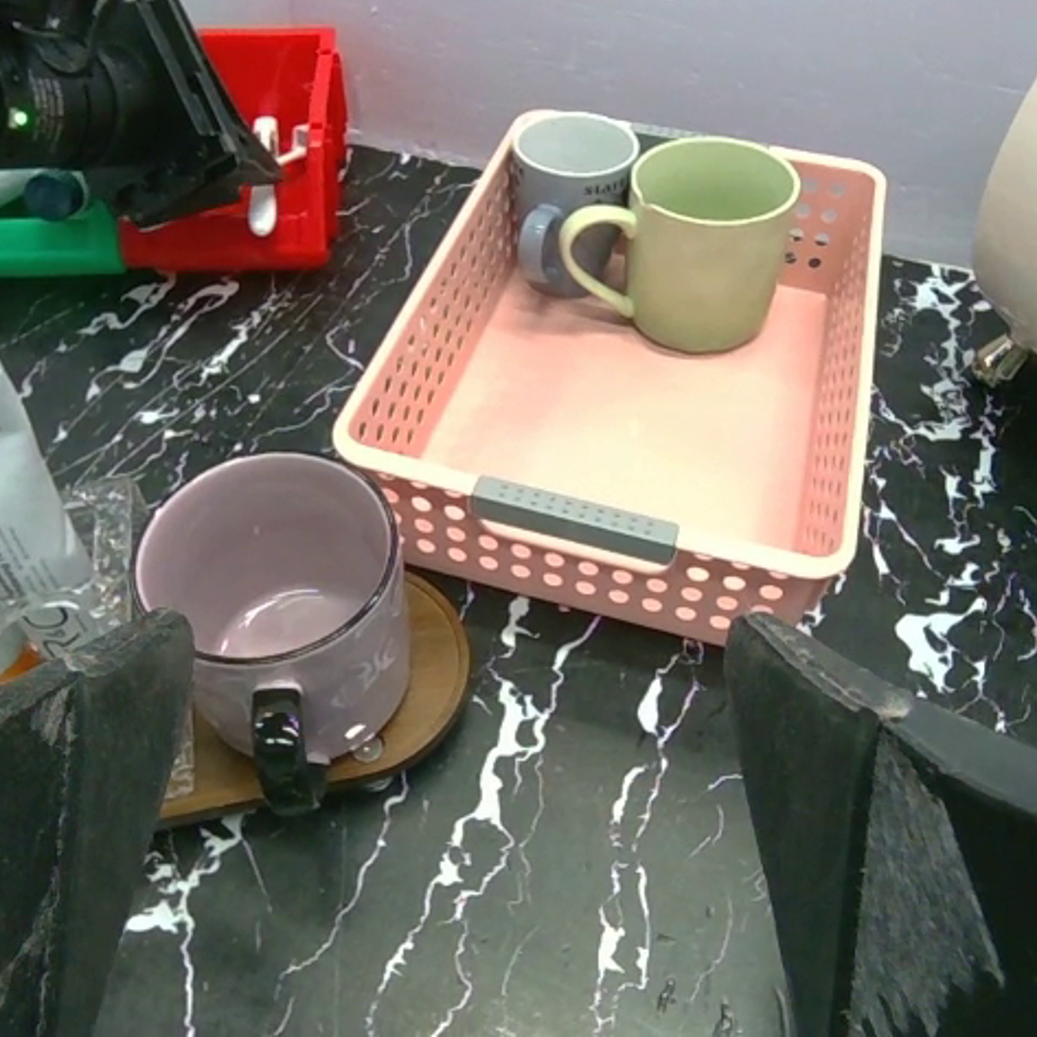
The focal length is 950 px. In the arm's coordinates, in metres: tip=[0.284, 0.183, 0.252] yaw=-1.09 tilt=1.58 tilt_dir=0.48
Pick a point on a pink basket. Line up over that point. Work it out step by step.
Pink basket: at (614, 476)
Spot straight below the gripper: (494, 1017)
Gap right in the picture ≈ 0.063 m
Gap up in the picture ≈ 0.247 m
Picture right, in the arm's axes = (cos(yaw), sin(yaw)) = (cos(-1.09), sin(-1.09)) = (0.462, -0.887)
Picture up, in the arm's axes = (-sin(yaw), cos(yaw)) = (0.887, 0.462)
Move = gap right * picture right + gap up * picture up = 0.063 * (0.462, -0.887) + 0.247 * (0.887, 0.462) = (0.248, 0.058) m
Target = tip + move = (0.284, 0.183) + (0.248, 0.058) = (0.532, 0.241) m
Length of the move = sqrt(0.248^2 + 0.058^2) = 0.255 m
Lined up before moving (within 0.02 m)? 0.255 >= 0.02, so no
